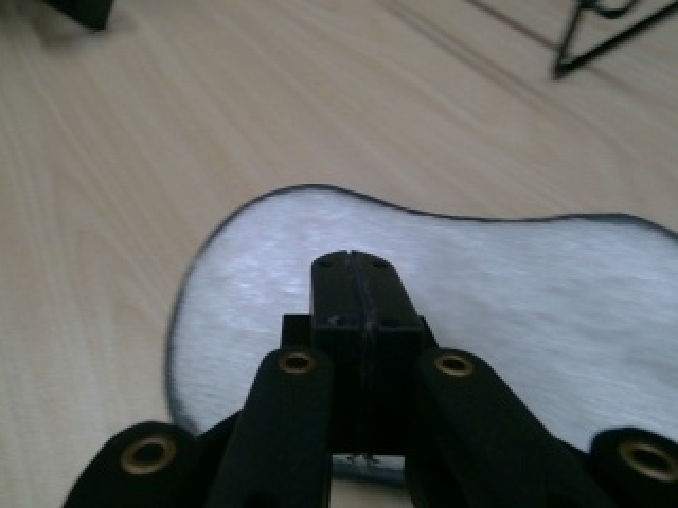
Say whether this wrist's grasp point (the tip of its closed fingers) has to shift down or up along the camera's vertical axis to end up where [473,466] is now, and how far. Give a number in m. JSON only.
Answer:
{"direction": "down", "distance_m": 0.017}

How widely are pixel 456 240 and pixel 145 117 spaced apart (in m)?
0.156

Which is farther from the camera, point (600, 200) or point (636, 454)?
point (600, 200)

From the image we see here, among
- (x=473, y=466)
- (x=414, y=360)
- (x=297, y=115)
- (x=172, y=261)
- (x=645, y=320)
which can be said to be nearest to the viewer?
(x=473, y=466)

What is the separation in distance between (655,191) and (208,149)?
175 millimetres

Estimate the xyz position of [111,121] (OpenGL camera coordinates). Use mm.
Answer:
(-112, 65, -217)

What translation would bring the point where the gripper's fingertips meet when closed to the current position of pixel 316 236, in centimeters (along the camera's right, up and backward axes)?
(-0.8, 1.3, -6.0)

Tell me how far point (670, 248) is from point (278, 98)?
6.49 inches

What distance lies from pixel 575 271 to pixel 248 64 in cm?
17.6

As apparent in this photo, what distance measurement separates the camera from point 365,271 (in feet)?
0.319

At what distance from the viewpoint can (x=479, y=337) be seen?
0.489 ft

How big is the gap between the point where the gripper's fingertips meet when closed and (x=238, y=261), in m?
0.068

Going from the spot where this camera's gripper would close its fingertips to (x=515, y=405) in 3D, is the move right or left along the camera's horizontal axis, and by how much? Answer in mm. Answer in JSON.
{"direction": "right", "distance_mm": 23}

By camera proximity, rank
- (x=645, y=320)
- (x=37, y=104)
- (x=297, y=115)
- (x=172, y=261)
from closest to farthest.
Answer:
(x=645, y=320), (x=172, y=261), (x=297, y=115), (x=37, y=104)

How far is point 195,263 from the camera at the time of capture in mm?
170

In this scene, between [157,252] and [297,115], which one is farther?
[297,115]

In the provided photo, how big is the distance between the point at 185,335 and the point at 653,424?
0.466 feet

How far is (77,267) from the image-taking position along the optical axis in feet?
0.566

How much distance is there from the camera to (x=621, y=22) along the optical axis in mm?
223

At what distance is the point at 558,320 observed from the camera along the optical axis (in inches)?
5.93

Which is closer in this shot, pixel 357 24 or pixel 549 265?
pixel 549 265

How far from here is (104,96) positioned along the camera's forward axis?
0.746 feet

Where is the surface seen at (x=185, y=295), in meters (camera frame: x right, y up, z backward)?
(-0.056, -0.015, -0.163)

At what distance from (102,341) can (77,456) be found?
0.038 m

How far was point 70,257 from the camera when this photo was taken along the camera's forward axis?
0.175m

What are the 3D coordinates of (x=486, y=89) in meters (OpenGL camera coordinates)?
(0.064, 0.072, -0.208)

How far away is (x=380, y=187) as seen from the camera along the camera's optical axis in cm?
18.3
